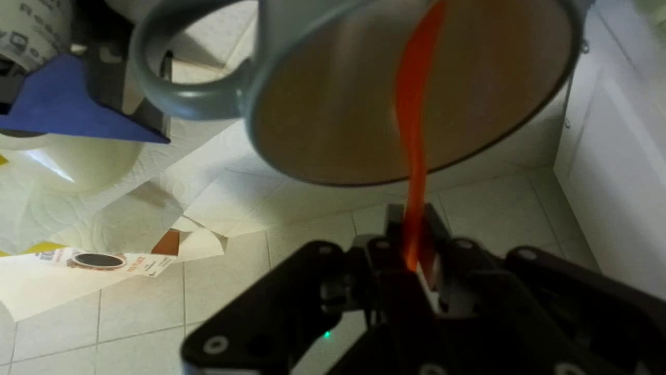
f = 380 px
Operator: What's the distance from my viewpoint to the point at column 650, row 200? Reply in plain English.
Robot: I'd say 8.3 inches.
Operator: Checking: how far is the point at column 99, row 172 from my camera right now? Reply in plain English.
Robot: About 8.1 inches.
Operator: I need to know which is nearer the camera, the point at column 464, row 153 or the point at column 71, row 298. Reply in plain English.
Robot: The point at column 464, row 153 is nearer.
